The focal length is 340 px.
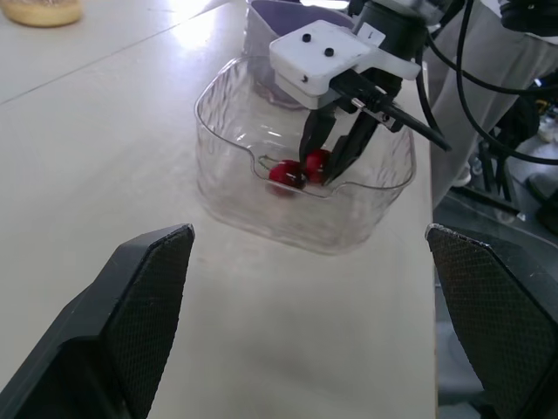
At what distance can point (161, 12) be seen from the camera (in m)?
0.524

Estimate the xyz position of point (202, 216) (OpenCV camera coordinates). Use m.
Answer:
(-0.057, 0.005, 0.254)

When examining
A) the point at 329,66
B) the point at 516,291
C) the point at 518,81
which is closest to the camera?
the point at 516,291

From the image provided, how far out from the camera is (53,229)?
0.709 ft

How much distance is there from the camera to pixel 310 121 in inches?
10.51

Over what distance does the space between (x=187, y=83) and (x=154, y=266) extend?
36.0cm

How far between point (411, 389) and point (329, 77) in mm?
188

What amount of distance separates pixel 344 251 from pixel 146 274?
20.9 centimetres

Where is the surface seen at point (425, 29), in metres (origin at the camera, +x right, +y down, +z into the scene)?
(0.098, -0.120, 0.227)

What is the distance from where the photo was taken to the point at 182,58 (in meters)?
0.431

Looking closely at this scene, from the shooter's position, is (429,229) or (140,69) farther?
(140,69)

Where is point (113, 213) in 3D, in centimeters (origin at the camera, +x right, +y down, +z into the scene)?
(-11.5, 0.3, 23.7)

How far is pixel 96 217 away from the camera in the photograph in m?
0.230

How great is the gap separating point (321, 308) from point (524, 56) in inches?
38.27

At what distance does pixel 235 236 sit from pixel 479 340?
0.618ft

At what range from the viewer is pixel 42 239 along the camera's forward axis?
0.684ft

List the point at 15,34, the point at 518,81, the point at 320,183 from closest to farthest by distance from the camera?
the point at 320,183 → the point at 15,34 → the point at 518,81

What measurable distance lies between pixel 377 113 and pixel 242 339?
0.506 ft

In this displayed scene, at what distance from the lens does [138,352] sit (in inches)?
2.54

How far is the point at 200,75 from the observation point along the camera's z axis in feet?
1.338

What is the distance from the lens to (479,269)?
76mm

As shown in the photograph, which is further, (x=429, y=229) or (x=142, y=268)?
(x=429, y=229)

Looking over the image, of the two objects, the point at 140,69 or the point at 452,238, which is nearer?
the point at 452,238
